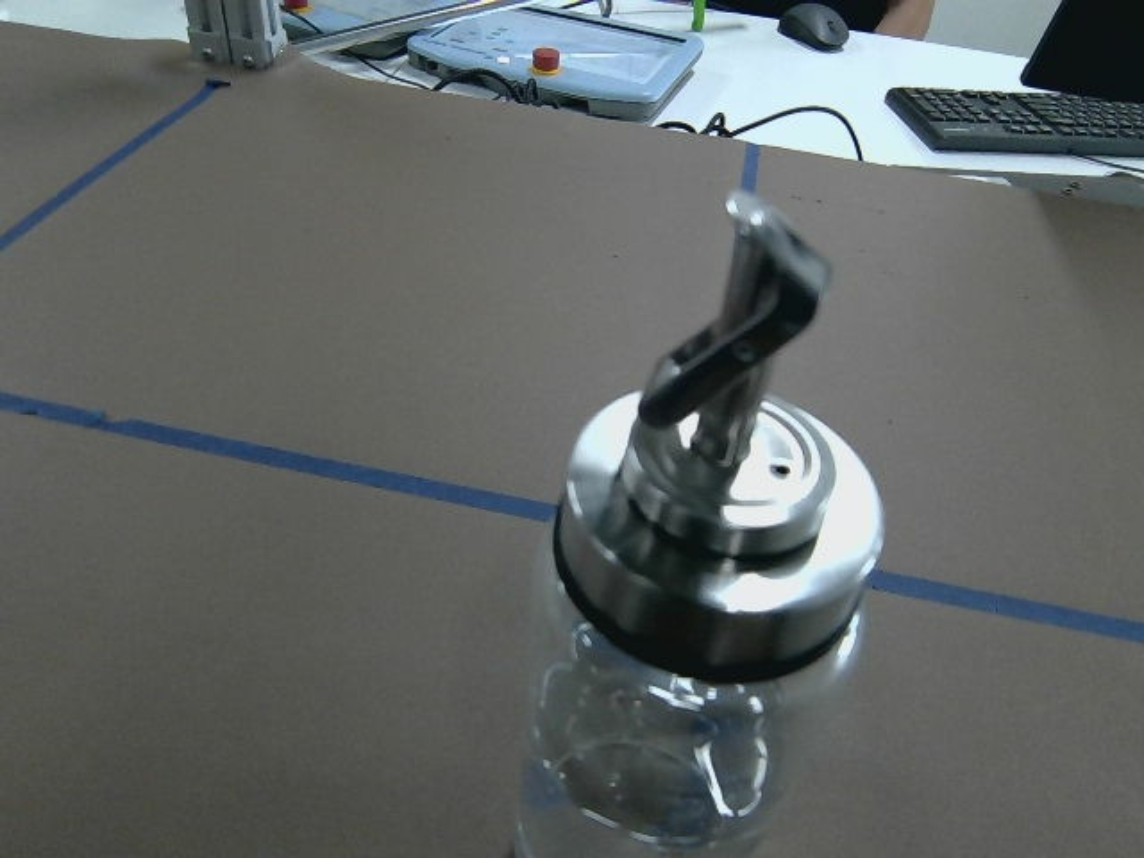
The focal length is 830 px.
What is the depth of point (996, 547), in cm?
35.2
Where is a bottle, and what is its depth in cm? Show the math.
Pixel: (712, 546)
Endpoints: (561, 509), (867, 575)
Apparent size = sqrt((867 - 561)^2 + (575 - 509)^2) = 313 px
Physical size ≈ 4.8 cm
Depth = focal length * physical size / apparent size = 830 * 4.8 / 313 = 12.7 cm
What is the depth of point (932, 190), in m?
0.599
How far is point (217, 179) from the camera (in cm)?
51.8
